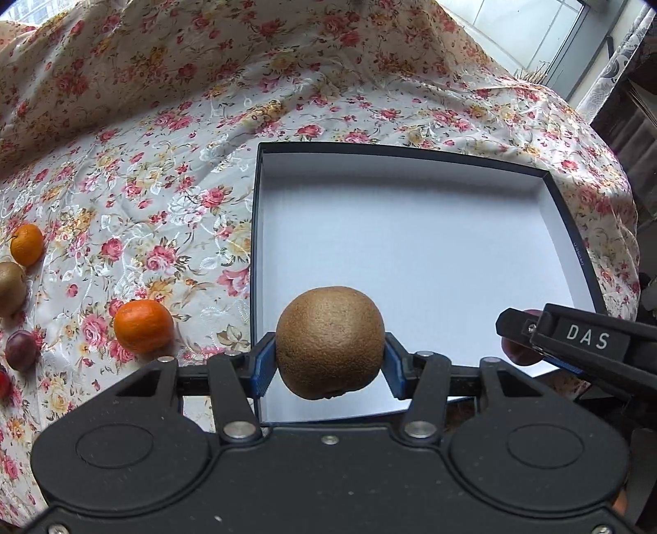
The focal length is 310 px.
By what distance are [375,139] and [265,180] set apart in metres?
0.14

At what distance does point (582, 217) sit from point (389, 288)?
0.29 meters

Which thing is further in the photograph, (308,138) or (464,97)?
(464,97)

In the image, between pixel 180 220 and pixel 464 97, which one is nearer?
pixel 180 220

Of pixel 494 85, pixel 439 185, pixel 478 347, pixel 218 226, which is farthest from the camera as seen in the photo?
pixel 494 85

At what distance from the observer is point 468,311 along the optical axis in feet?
0.75

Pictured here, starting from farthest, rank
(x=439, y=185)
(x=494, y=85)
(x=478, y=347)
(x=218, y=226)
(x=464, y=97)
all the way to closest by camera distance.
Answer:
(x=494, y=85)
(x=464, y=97)
(x=439, y=185)
(x=218, y=226)
(x=478, y=347)

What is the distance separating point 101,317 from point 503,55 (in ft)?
10.05

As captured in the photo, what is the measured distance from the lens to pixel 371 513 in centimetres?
3.8

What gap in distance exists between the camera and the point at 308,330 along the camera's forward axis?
117 mm

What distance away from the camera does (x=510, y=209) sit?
0.28 m

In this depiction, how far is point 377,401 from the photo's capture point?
19.0 centimetres

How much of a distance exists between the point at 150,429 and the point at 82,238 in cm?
25.9

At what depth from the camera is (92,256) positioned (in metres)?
0.21

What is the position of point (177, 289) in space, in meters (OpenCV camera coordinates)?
(-0.115, 0.016, 0.209)

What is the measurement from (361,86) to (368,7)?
0.384 feet

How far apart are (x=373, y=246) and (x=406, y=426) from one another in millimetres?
191

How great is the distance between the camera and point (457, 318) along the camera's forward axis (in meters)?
0.23

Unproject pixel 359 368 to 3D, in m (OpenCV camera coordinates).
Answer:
(0.011, 0.039, 0.114)

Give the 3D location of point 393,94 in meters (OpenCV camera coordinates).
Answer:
(0.086, -0.239, 0.370)

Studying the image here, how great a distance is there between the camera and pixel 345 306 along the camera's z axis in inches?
4.80

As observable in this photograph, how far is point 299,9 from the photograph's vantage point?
268 mm

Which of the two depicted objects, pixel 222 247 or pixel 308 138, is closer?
pixel 222 247
